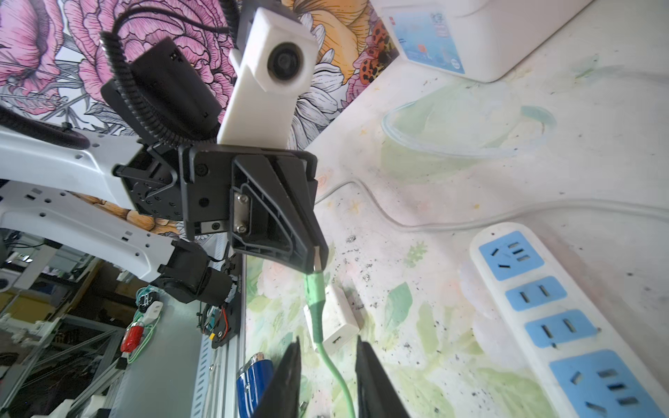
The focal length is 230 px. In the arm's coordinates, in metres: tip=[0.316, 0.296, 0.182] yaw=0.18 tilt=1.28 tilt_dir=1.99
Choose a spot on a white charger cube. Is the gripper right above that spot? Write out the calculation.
White charger cube: at (340, 324)
Going straight down, the gripper lands at: (456, 402)
Gap right in the image ≈ -0.097 m
Gap up in the image ≈ 0.071 m
Image right, in the arm's axes = (cos(yaw), sin(yaw)) = (cos(0.18), sin(0.18)) = (0.984, 0.179)
Image up, in the arm's axes = (-sin(yaw), cos(yaw)) = (-0.179, 0.984)
Move = gap right · image right + gap up · image up = -0.097 · (0.984, 0.179) + 0.071 · (-0.179, 0.984) = (-0.108, 0.053) m
New position = tip + move = (0.316, 0.296) + (-0.108, 0.053) = (0.208, 0.349) m
Distance to move = √((-0.108)² + 0.053²) = 0.120 m
Lined up (within 0.02 m)? 0.120 ≥ 0.02, so no
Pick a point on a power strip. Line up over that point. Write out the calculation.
Power strip: at (596, 379)
Going straight down, the gripper lands at: (456, 402)
Gap right in the image ≈ 0.091 m
Gap up in the image ≈ 0.005 m
Image right, in the arm's axes = (cos(yaw), sin(yaw)) = (cos(0.18), sin(0.18)) = (0.984, 0.179)
Image up, in the arm's axes = (-sin(yaw), cos(yaw)) = (-0.179, 0.984)
Move = gap right · image right + gap up · image up = 0.091 · (0.984, 0.179) + 0.005 · (-0.179, 0.984) = (0.089, 0.021) m
New position = tip + move = (0.316, 0.296) + (0.089, 0.021) = (0.405, 0.317) m
Distance to move = √(0.089² + 0.021²) = 0.091 m
Lined up to begin with (within 0.02 m)? 0.091 ≥ 0.02, so no
